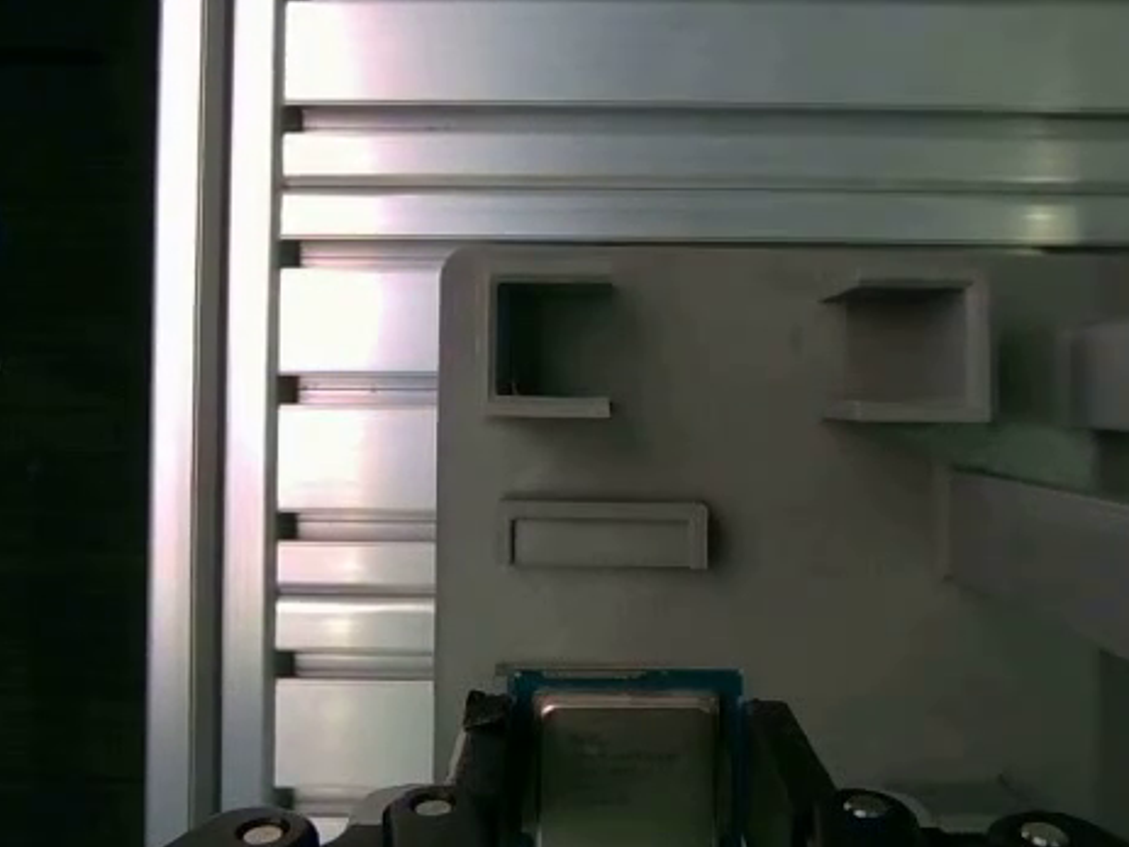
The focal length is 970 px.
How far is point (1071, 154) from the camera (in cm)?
28.4
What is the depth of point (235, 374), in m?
0.284
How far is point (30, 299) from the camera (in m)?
1.143
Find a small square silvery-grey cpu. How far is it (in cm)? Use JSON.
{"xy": [630, 760], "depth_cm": 14.5}
